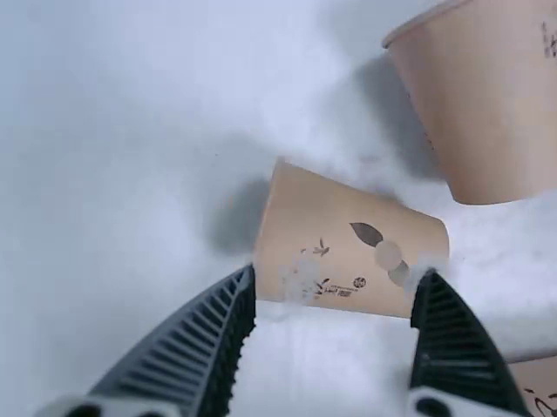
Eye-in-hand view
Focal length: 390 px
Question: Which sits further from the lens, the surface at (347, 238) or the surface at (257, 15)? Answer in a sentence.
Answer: That would be the surface at (257, 15).

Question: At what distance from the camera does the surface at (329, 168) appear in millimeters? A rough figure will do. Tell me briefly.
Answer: 222 mm, roughly.

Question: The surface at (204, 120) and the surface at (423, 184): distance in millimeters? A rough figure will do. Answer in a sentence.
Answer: The distance is about 129 mm.

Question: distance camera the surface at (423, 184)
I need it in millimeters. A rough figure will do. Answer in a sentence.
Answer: The surface at (423, 184) sits about 217 mm away.

